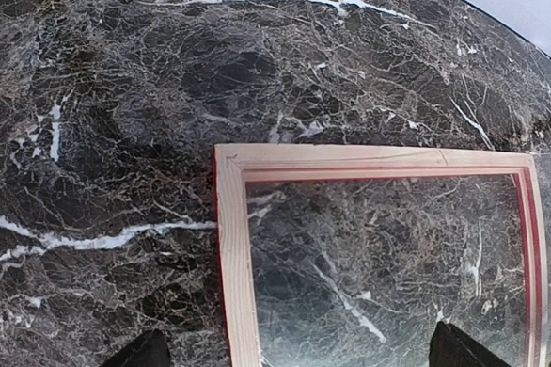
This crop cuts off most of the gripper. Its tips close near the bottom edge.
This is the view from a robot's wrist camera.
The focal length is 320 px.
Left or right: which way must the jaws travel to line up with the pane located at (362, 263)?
right
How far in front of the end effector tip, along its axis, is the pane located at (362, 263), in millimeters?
approximately 114 mm
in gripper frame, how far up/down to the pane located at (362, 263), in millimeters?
56 mm down
